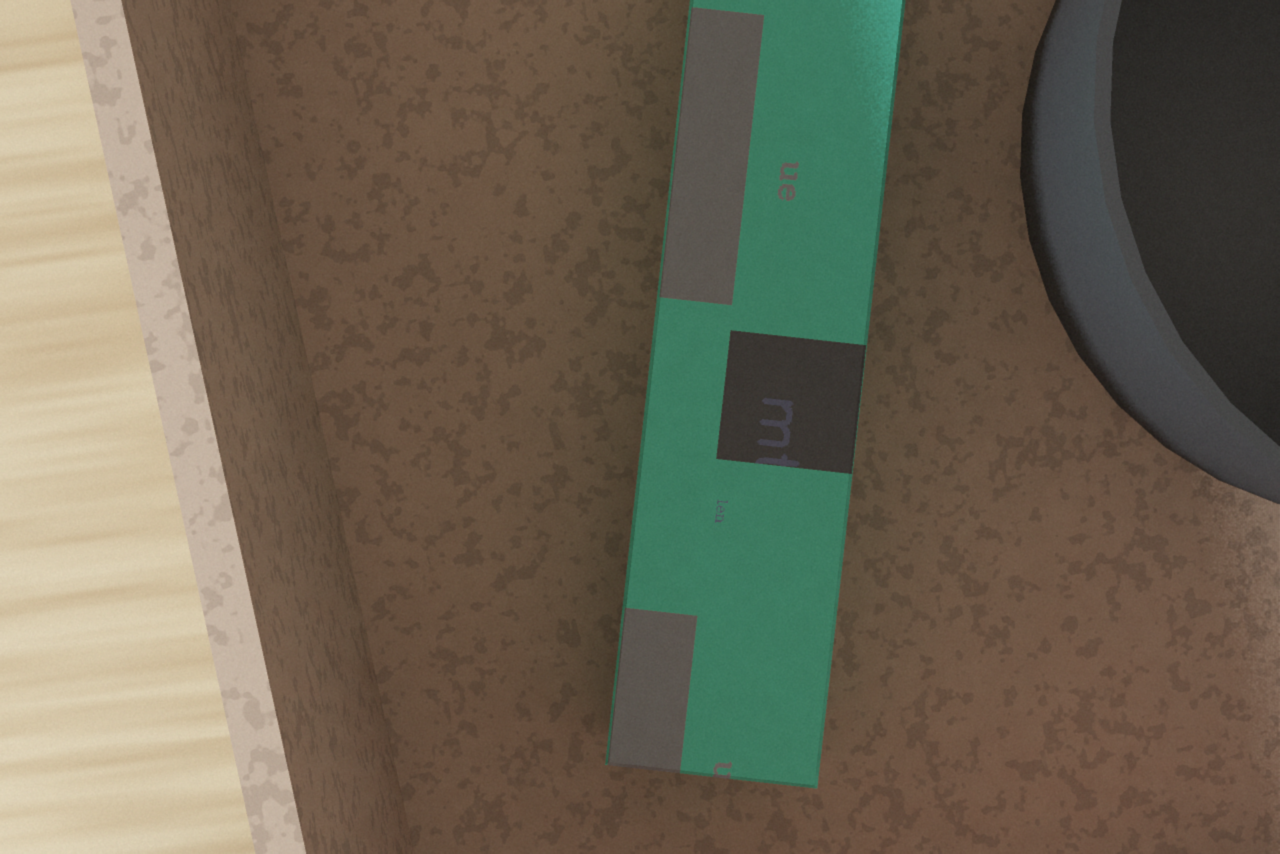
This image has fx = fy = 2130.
Estimate the real-world distance between point (1001, 464) and point (969, 245). Measure in cm.

Approximately 5.0 cm

If you stretched a string from point (795, 326) straight to point (1225, 124), how long would it be (cm)?

Approximately 11.4 cm

Please verify whether the lens is less than 90 cm from point (1225, 124). (Y/N)

Y

How far away from the viewer does point (1152, 585) sit (cm)?

Approximately 48.5 cm

How far do you reckon point (529, 814) is from point (1152, 585) (cm)?

Approximately 15.1 cm

How far is point (795, 326) from me, looking through this camera (cm)?

Approximately 44.8 cm

